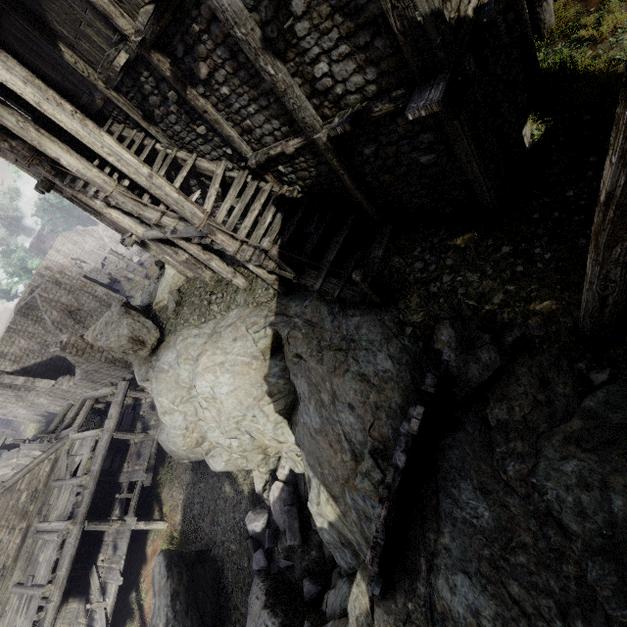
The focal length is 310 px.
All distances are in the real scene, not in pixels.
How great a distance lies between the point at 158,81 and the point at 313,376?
746 centimetres

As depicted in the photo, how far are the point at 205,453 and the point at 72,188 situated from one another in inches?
424

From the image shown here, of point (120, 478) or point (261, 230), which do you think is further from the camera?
point (120, 478)

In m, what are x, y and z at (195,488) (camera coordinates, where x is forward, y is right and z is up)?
(16.73, -6.30, -9.33)

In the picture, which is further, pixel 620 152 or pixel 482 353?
pixel 482 353

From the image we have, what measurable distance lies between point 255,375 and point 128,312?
7683 mm

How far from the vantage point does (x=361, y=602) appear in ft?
16.8

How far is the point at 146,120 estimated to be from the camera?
8.24m

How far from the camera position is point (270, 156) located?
733 cm

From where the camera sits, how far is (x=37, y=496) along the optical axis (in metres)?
15.6

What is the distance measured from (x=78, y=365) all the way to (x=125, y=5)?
25.3 meters

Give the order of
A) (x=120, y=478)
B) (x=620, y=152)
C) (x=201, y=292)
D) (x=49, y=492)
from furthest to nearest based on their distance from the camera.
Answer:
(x=120, y=478), (x=49, y=492), (x=201, y=292), (x=620, y=152)

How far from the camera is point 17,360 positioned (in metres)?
34.0

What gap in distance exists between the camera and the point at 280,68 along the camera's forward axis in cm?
518

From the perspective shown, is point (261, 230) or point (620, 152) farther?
point (261, 230)

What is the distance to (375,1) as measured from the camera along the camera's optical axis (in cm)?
389

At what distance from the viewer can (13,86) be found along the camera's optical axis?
16.7ft

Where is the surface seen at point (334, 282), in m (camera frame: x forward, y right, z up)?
(7.55, 0.51, 0.74)

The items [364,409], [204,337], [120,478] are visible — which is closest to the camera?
[364,409]

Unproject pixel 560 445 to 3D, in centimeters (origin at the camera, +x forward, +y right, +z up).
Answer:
(425, 335, -178)

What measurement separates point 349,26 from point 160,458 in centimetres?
2279

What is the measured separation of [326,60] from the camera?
188 inches

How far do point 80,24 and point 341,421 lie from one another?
9.69 m
